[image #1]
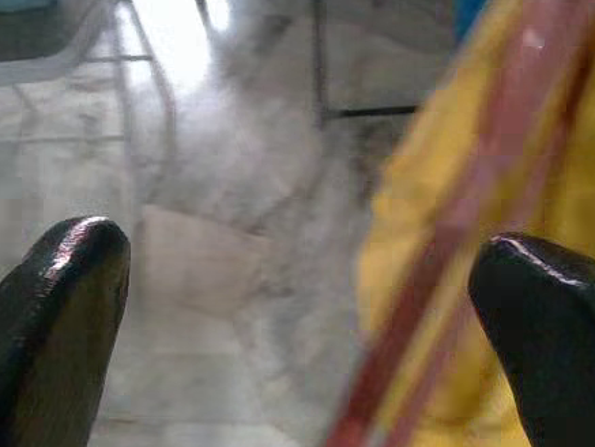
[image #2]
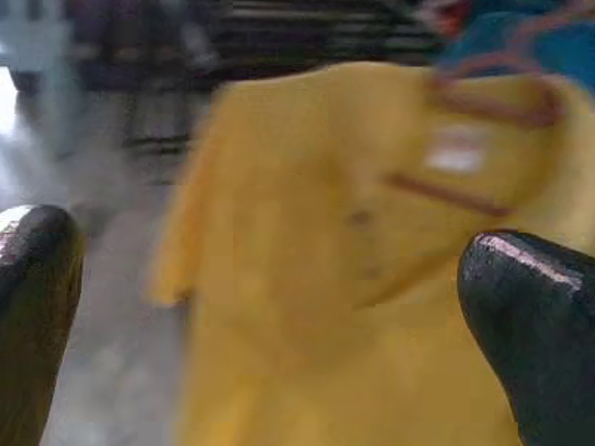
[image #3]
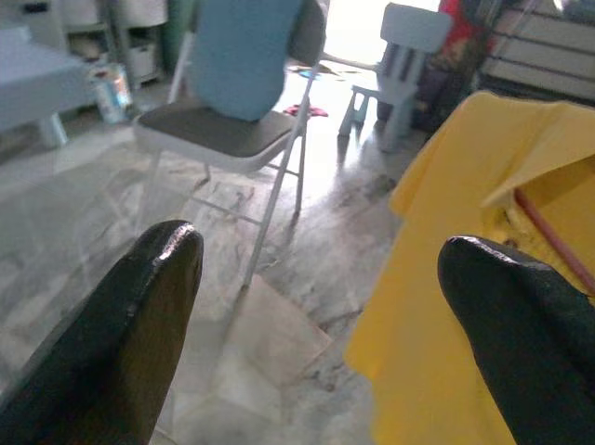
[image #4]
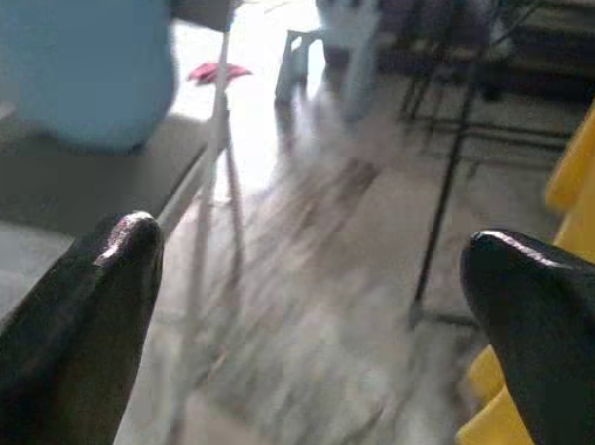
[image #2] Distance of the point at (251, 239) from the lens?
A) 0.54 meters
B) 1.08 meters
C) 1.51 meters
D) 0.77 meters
A
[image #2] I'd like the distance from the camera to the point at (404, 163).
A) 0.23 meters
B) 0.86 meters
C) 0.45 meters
C
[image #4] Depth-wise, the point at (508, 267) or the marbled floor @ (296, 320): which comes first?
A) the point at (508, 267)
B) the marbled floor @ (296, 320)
A
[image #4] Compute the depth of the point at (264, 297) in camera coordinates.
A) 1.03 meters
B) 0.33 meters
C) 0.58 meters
A
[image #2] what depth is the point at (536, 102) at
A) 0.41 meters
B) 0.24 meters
A
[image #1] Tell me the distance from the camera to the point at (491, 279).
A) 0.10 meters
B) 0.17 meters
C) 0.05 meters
A
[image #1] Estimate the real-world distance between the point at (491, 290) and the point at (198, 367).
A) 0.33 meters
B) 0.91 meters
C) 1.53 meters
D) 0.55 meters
B
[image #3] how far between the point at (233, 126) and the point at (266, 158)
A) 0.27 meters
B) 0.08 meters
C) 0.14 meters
C
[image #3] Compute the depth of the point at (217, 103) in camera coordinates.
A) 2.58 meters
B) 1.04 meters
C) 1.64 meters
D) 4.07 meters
B
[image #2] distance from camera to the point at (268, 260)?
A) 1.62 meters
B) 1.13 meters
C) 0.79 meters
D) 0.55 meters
D
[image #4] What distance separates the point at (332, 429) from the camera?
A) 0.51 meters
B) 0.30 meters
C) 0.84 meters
C
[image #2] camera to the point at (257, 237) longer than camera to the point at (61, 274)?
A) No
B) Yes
B
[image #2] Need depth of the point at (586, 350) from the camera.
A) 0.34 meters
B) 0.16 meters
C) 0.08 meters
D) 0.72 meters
C
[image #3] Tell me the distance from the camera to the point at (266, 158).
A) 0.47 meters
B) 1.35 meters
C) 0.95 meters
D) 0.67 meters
C
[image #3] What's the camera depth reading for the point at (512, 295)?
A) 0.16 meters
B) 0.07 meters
B
